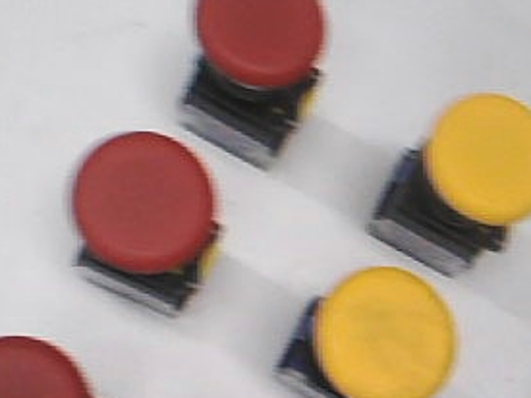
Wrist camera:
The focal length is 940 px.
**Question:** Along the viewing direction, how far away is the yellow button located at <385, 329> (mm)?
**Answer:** 250 mm.

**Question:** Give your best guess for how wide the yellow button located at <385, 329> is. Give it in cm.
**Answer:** 3.7 cm.

